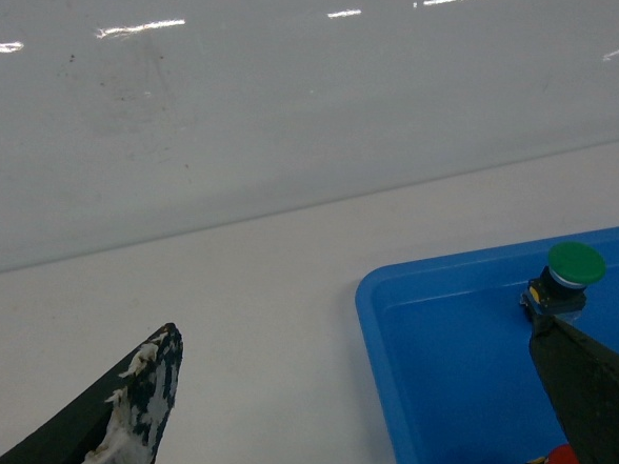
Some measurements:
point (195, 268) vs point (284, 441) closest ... point (284, 441)
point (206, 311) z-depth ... 38.8 cm
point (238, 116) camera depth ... 43.6 cm
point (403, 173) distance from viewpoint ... 50.3 cm
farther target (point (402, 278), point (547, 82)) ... point (547, 82)
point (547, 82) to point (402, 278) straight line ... 31.3 cm
